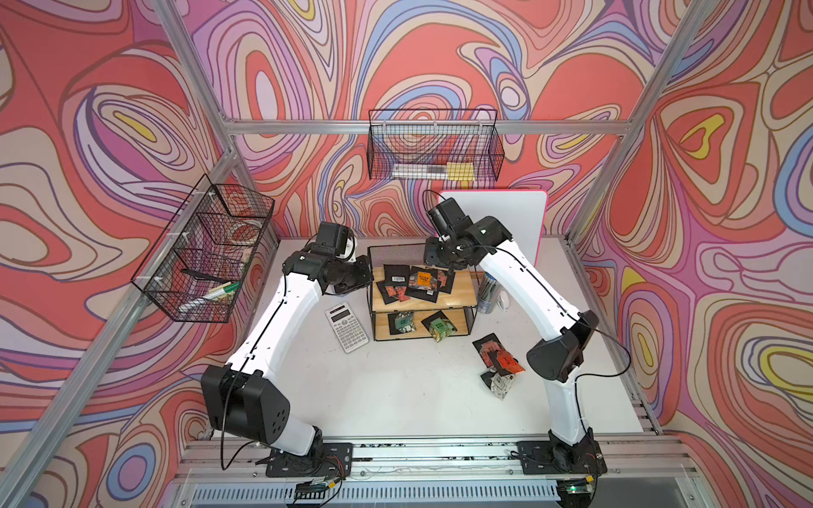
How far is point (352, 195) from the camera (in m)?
1.122
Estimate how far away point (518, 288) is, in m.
0.523
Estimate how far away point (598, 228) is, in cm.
110.7
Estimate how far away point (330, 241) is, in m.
0.612
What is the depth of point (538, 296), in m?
0.521
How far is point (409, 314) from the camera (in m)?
0.981
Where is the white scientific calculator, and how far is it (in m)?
(345, 325), 0.971 m
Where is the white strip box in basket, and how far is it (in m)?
(401, 172), 0.836 m
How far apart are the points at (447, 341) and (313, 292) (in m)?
0.524
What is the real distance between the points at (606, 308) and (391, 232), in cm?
81.9
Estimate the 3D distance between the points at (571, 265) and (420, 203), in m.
0.602
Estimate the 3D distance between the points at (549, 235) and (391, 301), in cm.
78.6
